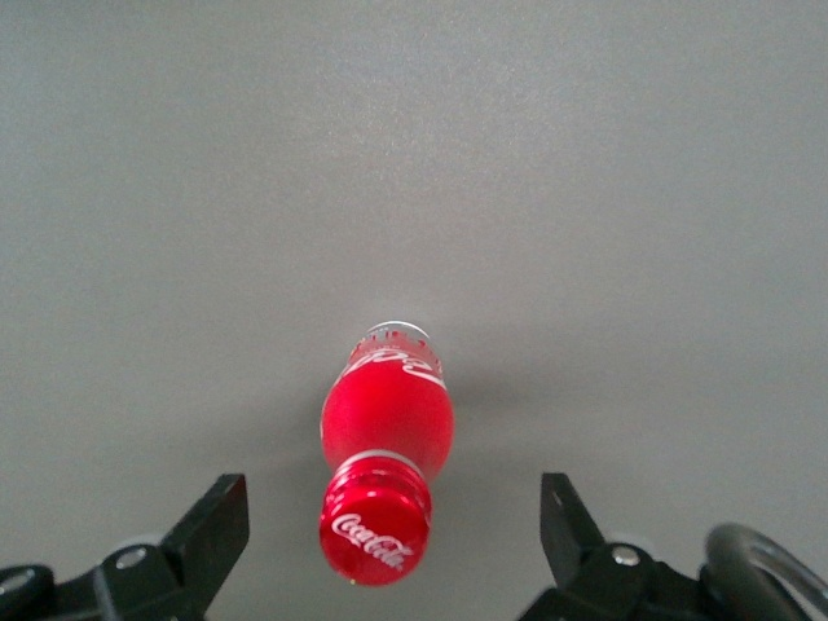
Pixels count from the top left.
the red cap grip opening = 0.025 m
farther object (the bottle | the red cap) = the bottle
